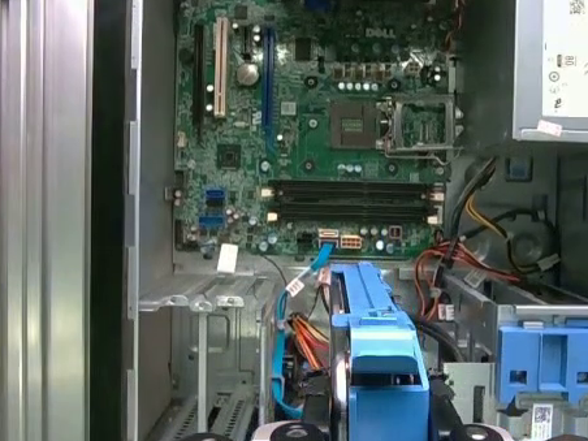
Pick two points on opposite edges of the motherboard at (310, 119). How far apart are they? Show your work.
Real span ≈ 24.8 cm
Endpoints: (176, 117), (457, 123)
Apparent span = √((457 − 176)² + (123 − 117)²) = 281 px
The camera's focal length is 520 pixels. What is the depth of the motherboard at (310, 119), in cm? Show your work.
Distance from the camera = focal length × real span / apparent span = 520 × 24.8 / 281 = 45.9 cm
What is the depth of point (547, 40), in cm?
32.6
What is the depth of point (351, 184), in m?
0.463
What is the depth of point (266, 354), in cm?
35.2
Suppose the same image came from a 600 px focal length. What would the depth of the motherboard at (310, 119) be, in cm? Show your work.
Distance from the camera = focal length × real span / apparent span = 600 × 24.8 / 281 = 53.0 cm
